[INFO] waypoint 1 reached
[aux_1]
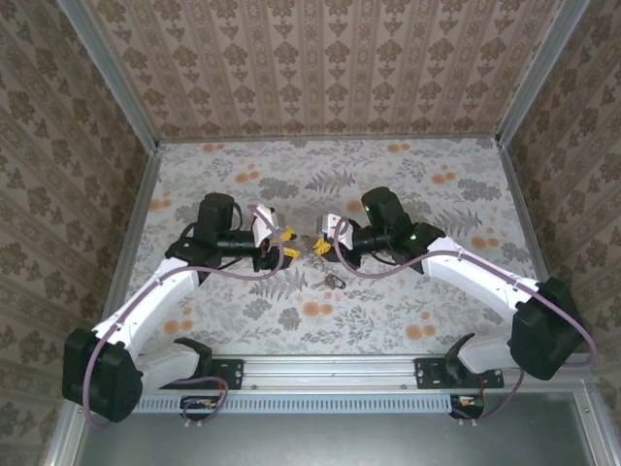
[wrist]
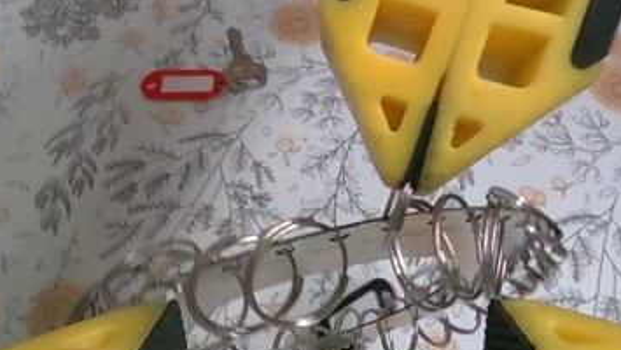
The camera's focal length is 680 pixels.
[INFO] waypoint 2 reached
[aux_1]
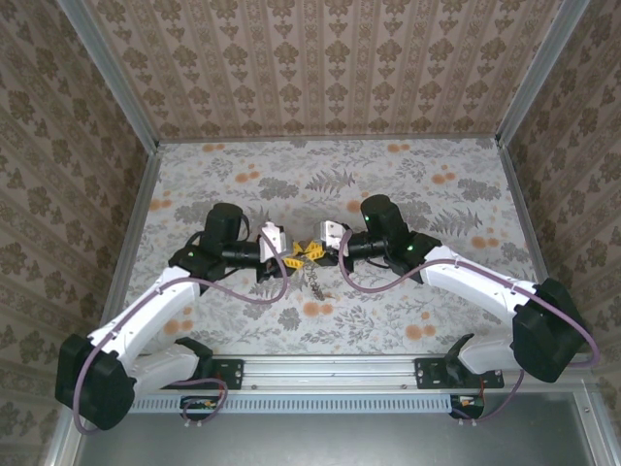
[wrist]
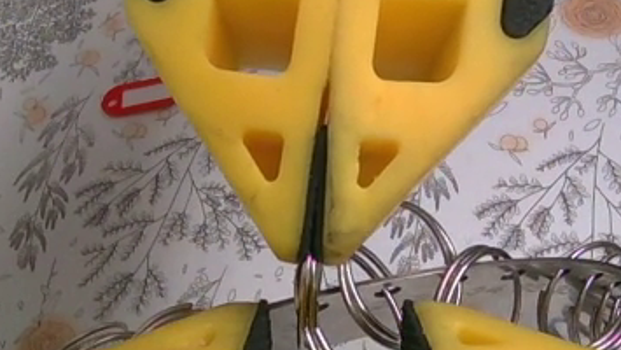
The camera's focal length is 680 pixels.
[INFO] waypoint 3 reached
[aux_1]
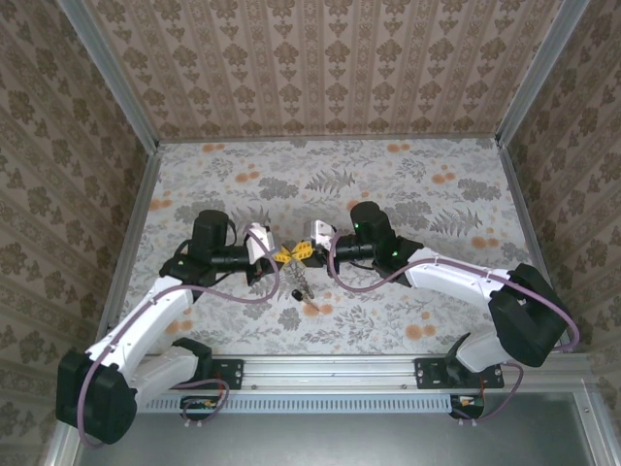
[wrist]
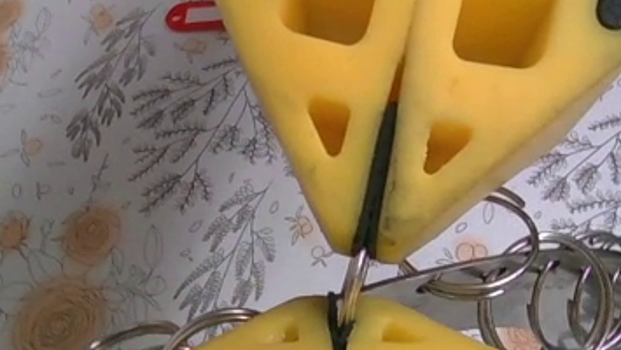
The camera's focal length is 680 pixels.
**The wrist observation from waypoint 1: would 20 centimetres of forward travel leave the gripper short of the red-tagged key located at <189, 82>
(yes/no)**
yes

